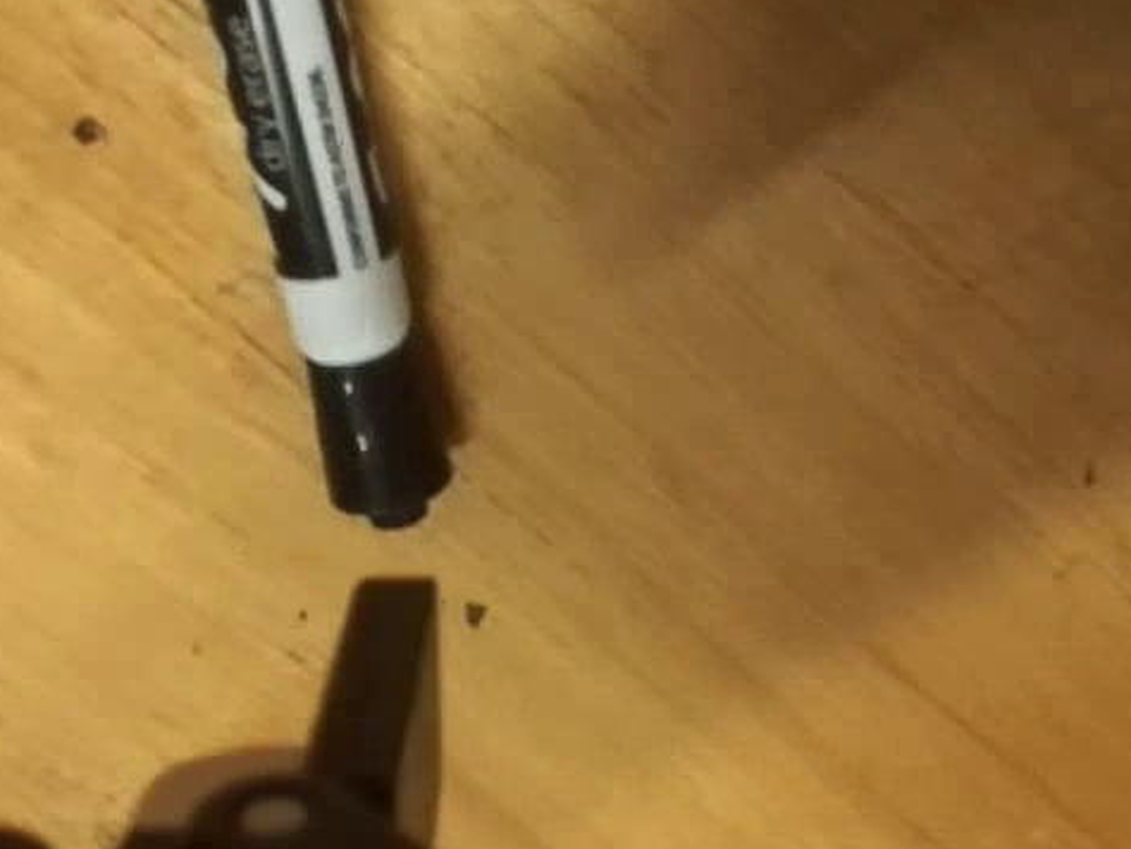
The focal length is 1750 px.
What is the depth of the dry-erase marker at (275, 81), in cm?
21.9
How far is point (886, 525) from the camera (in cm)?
25.8
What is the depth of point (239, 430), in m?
0.266
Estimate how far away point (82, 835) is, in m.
0.309
